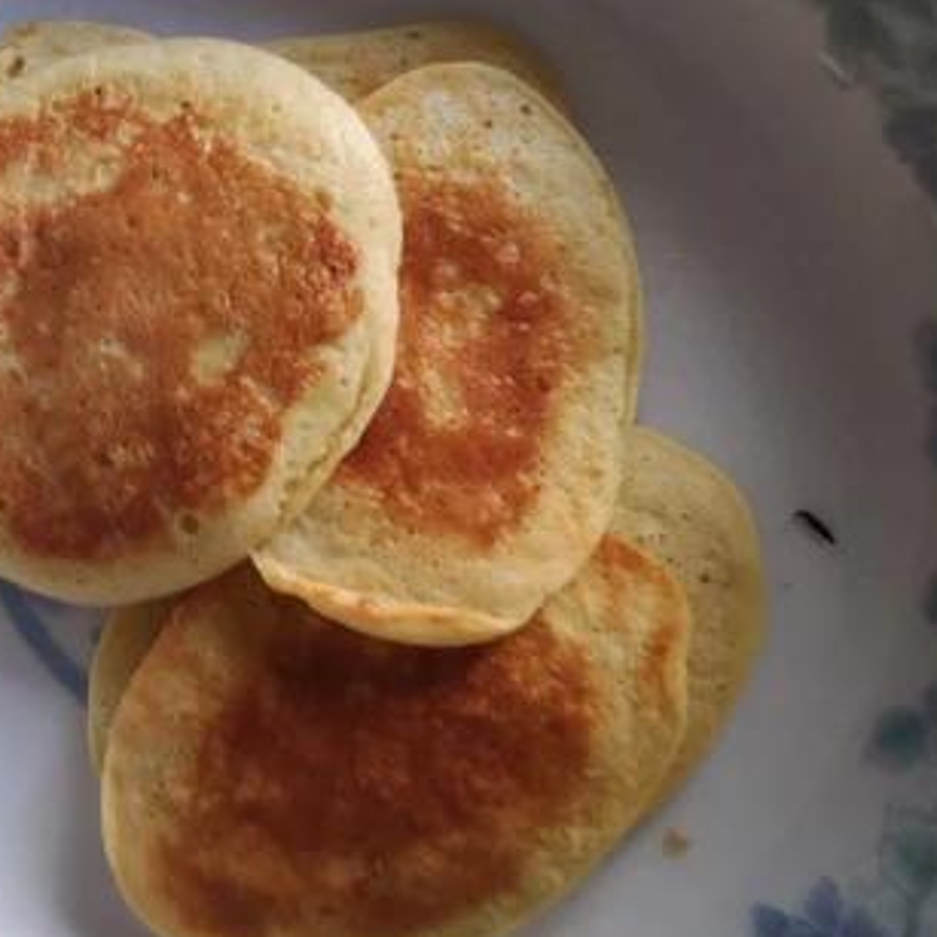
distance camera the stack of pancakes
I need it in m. Roughly 0.397 m.
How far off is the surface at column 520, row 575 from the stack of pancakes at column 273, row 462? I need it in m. Roughly 0.037 m.
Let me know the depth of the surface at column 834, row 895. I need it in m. Roughly 0.415 m.
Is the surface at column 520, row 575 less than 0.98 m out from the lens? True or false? True.
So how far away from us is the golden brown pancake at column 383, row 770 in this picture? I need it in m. Roughly 0.412 m.
